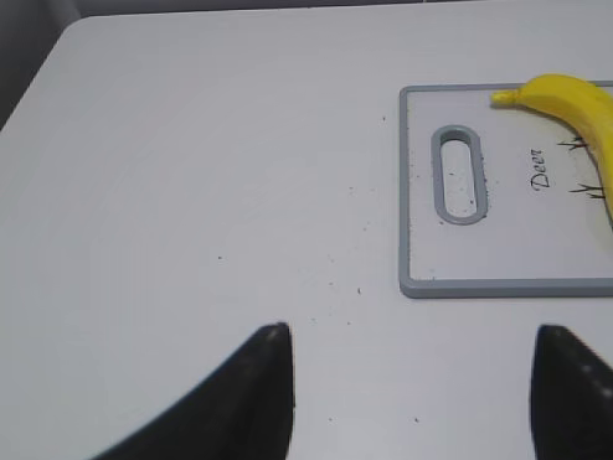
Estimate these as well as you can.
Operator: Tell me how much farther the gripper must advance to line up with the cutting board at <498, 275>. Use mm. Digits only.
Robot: 275
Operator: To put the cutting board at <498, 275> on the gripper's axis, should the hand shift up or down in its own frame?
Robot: down
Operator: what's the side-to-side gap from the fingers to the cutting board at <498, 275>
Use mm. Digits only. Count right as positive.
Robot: 65
